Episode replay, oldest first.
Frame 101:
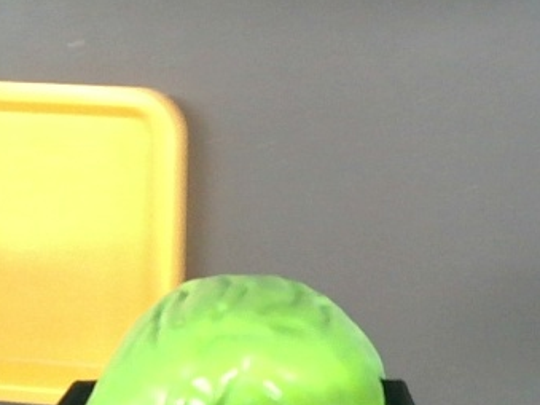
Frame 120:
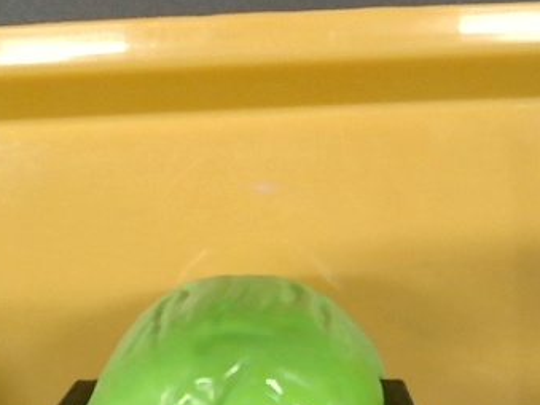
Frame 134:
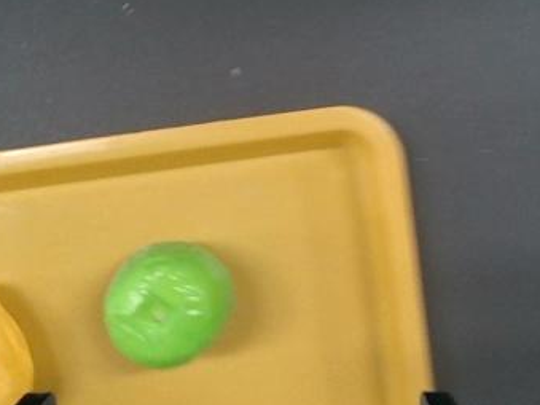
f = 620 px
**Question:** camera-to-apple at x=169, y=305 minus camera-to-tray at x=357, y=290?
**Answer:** -2.6 inches.

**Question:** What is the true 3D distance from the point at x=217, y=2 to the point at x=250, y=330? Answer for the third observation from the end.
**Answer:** 15.4 inches.

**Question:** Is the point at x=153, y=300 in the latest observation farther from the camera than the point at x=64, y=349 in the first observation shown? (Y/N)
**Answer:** N.

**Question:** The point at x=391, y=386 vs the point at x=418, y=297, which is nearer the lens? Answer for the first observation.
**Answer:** The point at x=391, y=386.

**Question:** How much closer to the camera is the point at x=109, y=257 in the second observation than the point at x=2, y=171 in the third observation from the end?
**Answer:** 12.0 inches.

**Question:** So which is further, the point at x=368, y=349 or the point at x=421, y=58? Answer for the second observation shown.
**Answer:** The point at x=421, y=58.

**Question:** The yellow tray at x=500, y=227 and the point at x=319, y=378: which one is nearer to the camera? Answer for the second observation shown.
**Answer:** The point at x=319, y=378.

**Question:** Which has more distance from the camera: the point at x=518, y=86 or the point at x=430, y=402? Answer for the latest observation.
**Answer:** The point at x=518, y=86.

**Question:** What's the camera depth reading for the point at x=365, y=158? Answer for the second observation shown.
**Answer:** 7.8 inches.

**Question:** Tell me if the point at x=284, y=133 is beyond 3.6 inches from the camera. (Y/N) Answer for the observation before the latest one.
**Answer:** Y.

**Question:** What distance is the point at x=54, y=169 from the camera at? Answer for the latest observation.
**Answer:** 14.6 inches.

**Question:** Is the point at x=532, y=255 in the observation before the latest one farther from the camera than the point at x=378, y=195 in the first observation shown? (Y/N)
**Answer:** N.

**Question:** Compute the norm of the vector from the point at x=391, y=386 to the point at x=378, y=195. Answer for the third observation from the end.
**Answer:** 14.0 inches.

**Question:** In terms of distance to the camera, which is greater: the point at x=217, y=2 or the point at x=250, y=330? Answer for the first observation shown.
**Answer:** The point at x=217, y=2.

